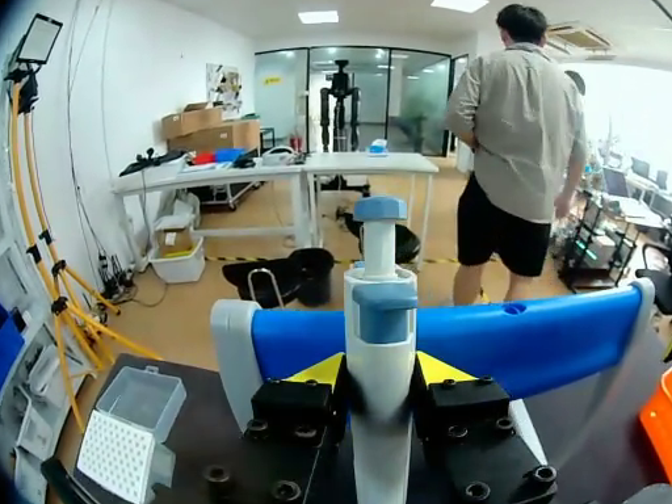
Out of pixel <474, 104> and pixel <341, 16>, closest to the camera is pixel <474, 104>.
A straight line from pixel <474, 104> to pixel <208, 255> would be two hundred sixteen centimetres long.
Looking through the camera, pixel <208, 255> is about two hundred eighteen centimetres away.
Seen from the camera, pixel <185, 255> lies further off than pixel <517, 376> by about one hundred sixty-seven centimetres.
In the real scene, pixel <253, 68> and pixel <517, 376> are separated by six hundred seven centimetres, point to point.
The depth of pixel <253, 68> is four hundred fifty-five centimetres.
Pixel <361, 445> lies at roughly ten centimetres from the camera.
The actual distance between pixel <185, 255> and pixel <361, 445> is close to two hundred two centimetres.
